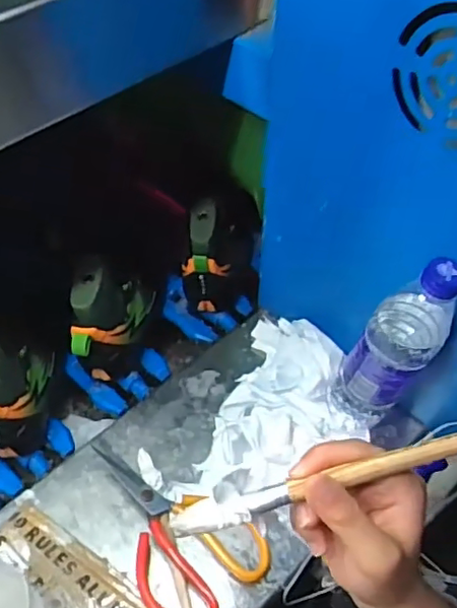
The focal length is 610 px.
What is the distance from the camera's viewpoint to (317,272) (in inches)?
25.69

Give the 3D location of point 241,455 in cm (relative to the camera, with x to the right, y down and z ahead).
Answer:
(1.3, 15.1, 59.5)

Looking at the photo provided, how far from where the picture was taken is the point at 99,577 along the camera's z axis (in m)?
0.520

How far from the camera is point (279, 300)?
0.712m

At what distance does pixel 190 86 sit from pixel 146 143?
0.087 metres

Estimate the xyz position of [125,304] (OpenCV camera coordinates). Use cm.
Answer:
(-11.9, 0.1, 70.1)

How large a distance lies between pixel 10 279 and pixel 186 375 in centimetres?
28.3

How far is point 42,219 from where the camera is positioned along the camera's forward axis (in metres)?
0.808

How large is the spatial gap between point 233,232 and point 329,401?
25.8 cm

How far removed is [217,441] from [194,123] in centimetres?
40.1

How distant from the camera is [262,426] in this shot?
60.4cm

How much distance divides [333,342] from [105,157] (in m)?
0.383

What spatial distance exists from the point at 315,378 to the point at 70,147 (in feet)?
1.421

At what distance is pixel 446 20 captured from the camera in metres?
0.402

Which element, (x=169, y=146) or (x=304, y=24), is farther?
(x=169, y=146)

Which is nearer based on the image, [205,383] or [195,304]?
[205,383]

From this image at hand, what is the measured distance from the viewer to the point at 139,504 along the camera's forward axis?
0.559 m

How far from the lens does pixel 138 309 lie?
0.732 meters

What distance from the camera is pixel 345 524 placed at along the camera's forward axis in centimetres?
29.4

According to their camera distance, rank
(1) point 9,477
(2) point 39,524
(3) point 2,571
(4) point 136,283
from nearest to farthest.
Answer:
(3) point 2,571
(2) point 39,524
(1) point 9,477
(4) point 136,283

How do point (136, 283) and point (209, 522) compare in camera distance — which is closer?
point (209, 522)

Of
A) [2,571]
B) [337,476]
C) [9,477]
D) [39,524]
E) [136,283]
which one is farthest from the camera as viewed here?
[136,283]

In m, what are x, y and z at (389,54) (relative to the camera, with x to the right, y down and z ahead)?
(0.113, -0.174, 0.445)
